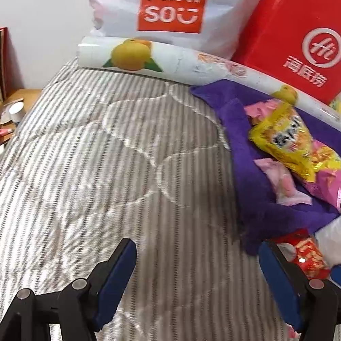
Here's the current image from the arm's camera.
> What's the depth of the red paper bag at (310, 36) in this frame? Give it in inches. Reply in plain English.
I'd say 9.4 inches.
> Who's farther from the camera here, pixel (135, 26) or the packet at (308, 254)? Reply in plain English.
That's pixel (135, 26).
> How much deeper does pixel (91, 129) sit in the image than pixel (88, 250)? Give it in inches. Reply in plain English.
About 2.7 inches further away.
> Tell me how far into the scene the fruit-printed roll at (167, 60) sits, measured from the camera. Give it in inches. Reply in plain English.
Approximately 10.3 inches.
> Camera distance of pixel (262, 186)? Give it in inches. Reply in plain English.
Estimated at 6.8 inches.
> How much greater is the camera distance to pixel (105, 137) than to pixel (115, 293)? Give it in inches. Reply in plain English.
Pixel (105, 137) sits 5.4 inches further back.
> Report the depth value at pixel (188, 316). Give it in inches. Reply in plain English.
Estimated at 5.3 inches.
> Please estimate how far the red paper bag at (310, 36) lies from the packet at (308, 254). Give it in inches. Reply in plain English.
It comes to 13.3 inches.
